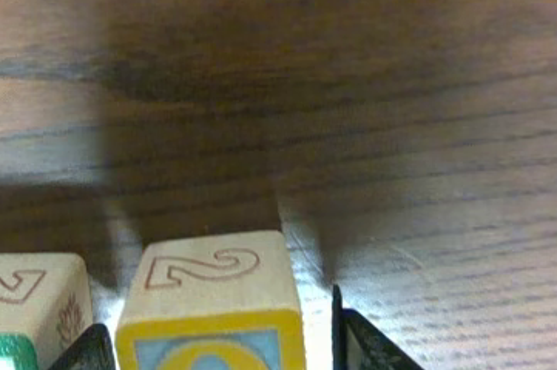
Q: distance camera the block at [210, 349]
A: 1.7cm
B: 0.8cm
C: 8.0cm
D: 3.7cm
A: C: 8.0cm
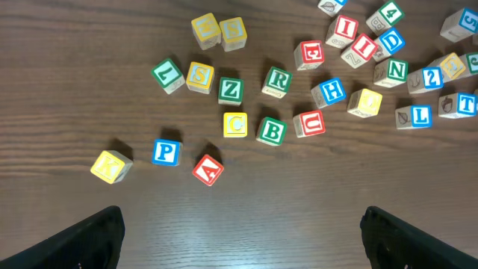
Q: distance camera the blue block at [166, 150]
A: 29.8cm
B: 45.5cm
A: A: 29.8cm
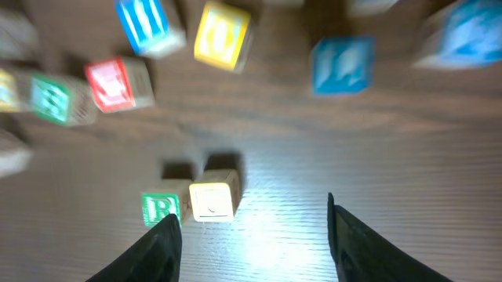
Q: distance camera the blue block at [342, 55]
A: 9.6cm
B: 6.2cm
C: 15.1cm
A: C: 15.1cm
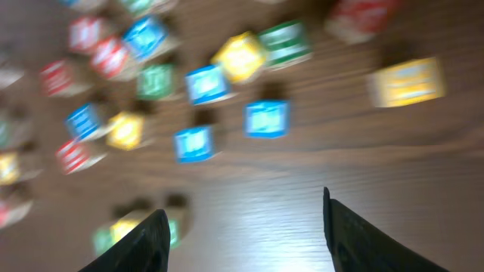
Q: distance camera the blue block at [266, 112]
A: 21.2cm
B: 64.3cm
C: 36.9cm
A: A: 21.2cm
